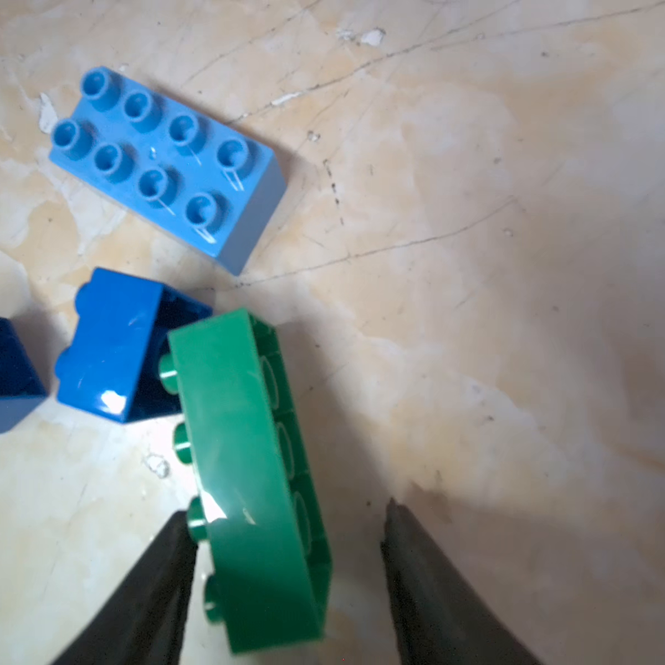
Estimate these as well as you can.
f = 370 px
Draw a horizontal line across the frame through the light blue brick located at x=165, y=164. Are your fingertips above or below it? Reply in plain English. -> In the frame, the fingertips are below the light blue brick located at x=165, y=164.
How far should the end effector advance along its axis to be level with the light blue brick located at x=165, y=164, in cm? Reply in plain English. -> The approach-axis offset between the TCP and the light blue brick located at x=165, y=164 is 5.3 cm.
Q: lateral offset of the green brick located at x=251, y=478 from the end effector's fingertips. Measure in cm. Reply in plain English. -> The arm's lateral step to align the jaws with the green brick located at x=251, y=478 is 0.8 cm to the left.
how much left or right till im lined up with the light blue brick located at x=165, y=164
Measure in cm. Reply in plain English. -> The left/right displacement of the light blue brick located at x=165, y=164 relative to the tool tip is 3.6 cm to the left.
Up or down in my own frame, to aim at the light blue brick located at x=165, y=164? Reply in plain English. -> Per the wrist feed, pointing the jaws at the light blue brick located at x=165, y=164 needs a move up.
